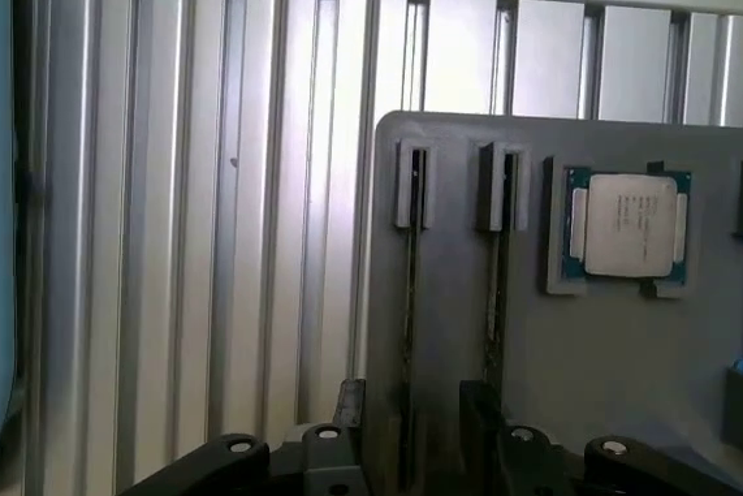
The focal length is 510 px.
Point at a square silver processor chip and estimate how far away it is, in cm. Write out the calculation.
Location: (631, 207)
Opposite edges: (628, 277), (634, 174)
Size in pixels = √((634 - 628)² + (277 - 174)²) = 103 px
True size ≈ 4.3 cm
Depth = focal length · true size / size in pixels = 510 · 4.3 / 103 = 21.3 cm
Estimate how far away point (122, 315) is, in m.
0.225
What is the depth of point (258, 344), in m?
0.227
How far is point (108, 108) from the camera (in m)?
0.222
